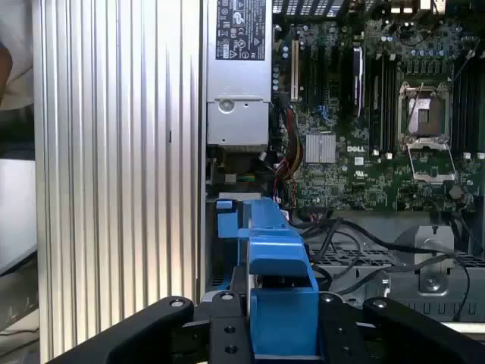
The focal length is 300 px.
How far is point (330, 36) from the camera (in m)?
0.440
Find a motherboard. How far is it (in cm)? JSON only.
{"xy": [386, 94], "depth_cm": 43.5}
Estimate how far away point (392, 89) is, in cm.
43.7
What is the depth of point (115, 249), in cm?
47.7
